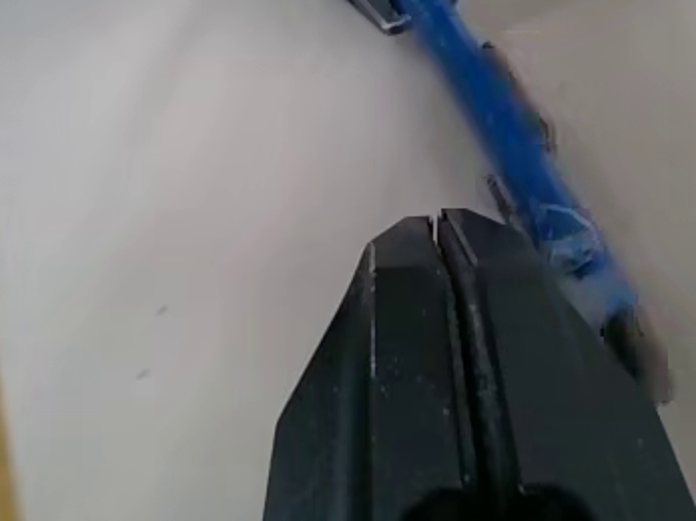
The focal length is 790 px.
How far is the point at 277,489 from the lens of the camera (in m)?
0.06

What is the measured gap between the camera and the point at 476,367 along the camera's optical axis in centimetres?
6.7

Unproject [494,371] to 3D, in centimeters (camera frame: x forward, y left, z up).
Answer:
(6.6, -1.2, -0.9)

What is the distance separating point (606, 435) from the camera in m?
0.06

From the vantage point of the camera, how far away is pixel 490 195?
129 mm

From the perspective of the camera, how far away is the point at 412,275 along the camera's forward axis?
3.00 inches

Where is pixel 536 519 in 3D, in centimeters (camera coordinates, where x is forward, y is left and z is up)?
(6.0, -1.4, -1.9)

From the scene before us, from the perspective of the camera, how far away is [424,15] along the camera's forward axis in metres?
0.13

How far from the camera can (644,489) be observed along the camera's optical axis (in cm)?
5.9

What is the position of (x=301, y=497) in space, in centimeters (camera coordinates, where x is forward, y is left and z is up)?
(6.1, 0.3, -1.7)

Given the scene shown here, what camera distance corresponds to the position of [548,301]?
0.238 ft

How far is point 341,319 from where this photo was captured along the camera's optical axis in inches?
2.98
